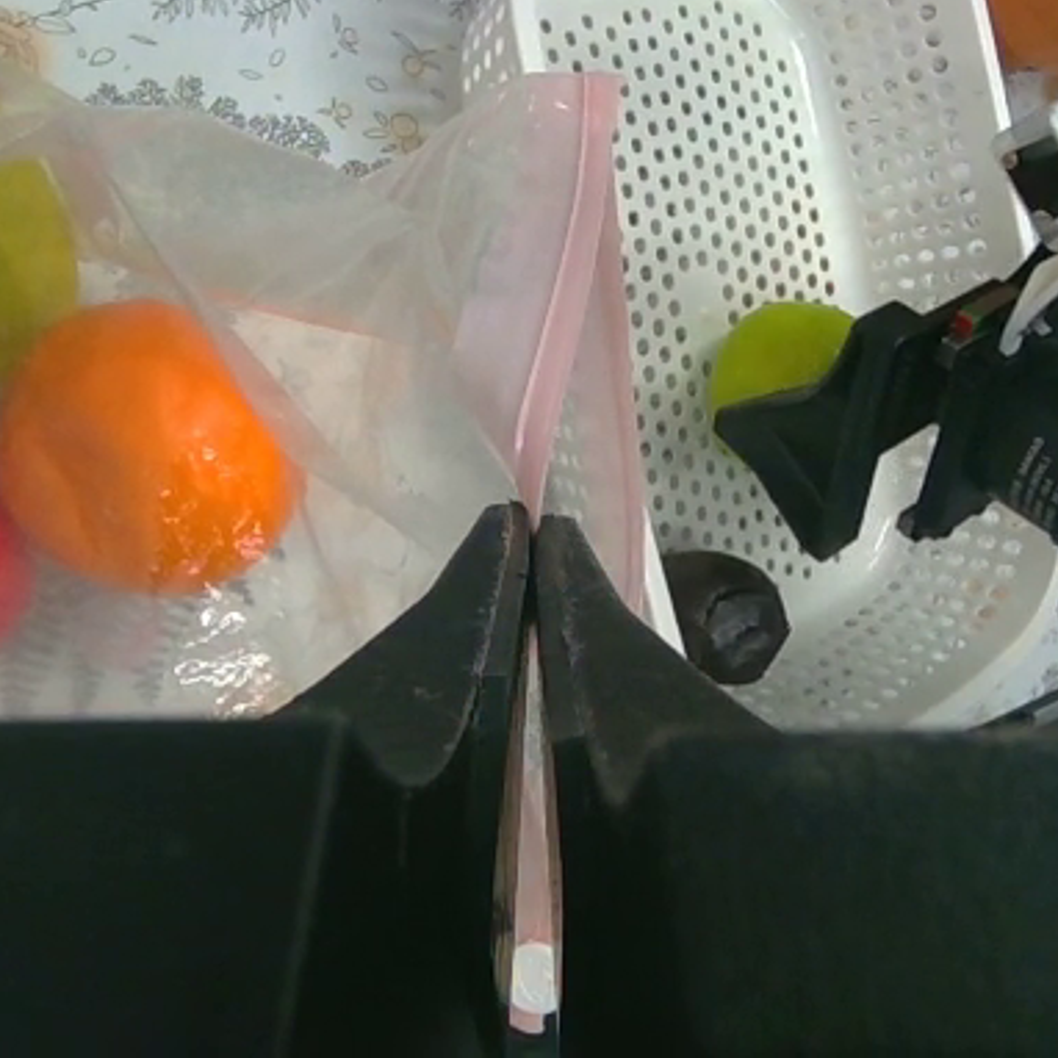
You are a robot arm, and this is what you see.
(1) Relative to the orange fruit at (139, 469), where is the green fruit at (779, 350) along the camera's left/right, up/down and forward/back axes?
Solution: right by 20.1cm, up by 3.9cm, forward by 17.0cm
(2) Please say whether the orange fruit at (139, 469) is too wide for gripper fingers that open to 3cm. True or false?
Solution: true
